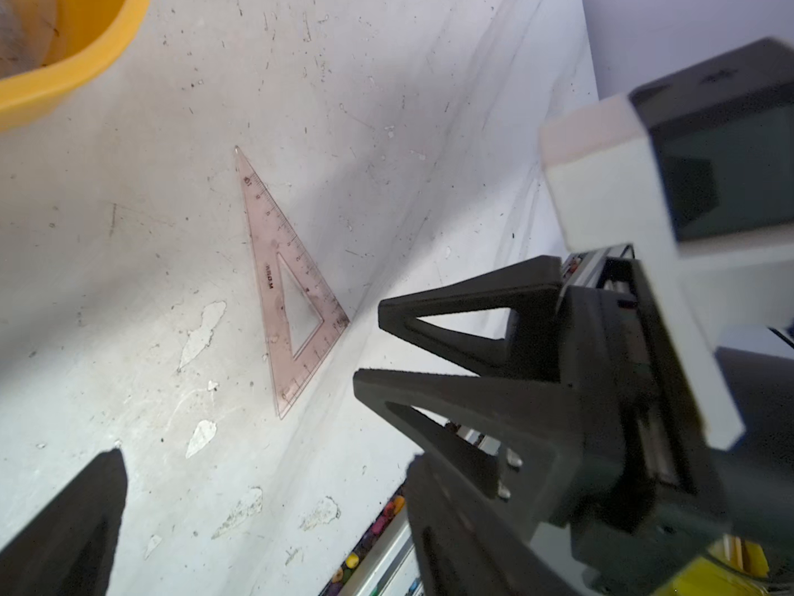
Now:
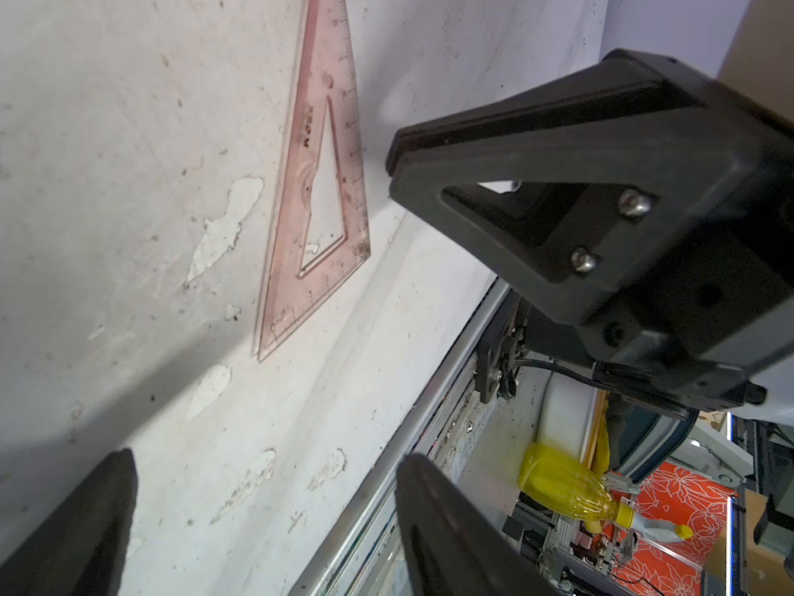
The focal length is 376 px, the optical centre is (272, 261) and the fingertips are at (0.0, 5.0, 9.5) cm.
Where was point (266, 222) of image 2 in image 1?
[231, 326]
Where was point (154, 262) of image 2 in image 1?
[158, 358]
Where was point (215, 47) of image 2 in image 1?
[186, 240]
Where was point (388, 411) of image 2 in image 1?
[381, 469]
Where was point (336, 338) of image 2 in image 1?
[307, 403]
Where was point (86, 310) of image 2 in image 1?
[121, 387]
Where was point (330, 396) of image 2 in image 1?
[310, 449]
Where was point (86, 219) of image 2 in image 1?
[120, 339]
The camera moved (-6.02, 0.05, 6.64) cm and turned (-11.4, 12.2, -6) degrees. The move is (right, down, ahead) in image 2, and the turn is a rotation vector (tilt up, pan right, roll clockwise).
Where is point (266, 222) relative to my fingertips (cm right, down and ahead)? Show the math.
Same point in image 1: (231, 326)
Lens distortion: small
Without the rotation = (231, 326) rotated by (11.4, -12.2, 6) degrees = (145, 243)
Parallax in x = 145 − 266 = -121 px
Pixels from centre = 145 − 272 = -127 px
Depth = (focal length × move right − pixels from centre × move ahead) ÷ parallax = (376 × (-6.02) − (-127) × 6.64) ÷ (-121) = (-2263.52 − (-843.28)) ÷ (-121) = -1420.24 ÷ (-121) = 11.7 cm
Right of the camera = (x − centre x) × depth ÷ focal length = (266 − 272) × 11.7 ÷ 376 = -0.2 cm
Down from the camera = (y − centre y) × depth ÷ focal length = (222 − 261) × 11.7 ÷ 376 = -1.2 cm
Offset = (right, down, depth) − fingertips = (-0.2, -1.2, 11.7) − (0.0, 5.0, 9.5) = (-0.2, -6.2, 2.2) cm
Would closing now pinch that exact spot? no
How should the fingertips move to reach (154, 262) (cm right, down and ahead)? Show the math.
Same point in image 1: (158, 358)
Lens distortion: small
Without the rotation = (158, 358) rotated by (11.4, -12.2, 6) degrees = (61, 269)
Parallax in x = 61 − 154 = -93 px
Pixels from centre = 61 − 272 = -211 px
Depth = (focal length × move right − pixels from centre × move ahead) ÷ parallax = (376 × (-6.02) − (-211) × 6.64) ÷ (-93) = (-2263.52 − (-1401.04)) ÷ (-93) = -862.48 ÷ (-93) = 9.3 cm
Right of the camera = (x − centre x) × depth ÷ focal length = (154 − 272) × 9.3 ÷ 376 = -2.9 cm
Down from the camera = (y − centre y) × depth ÷ focal length = (262 − 261) × 9.3 ÷ 376 = 0.0 cm
Offset = (right, down, depth) − fingertips = (-2.9, 0.0, 9.3) − (0.0, 5.0, 9.5) = (-2.9, -5.0, -0.2) cm
Would closing now pinch that exact spot? no
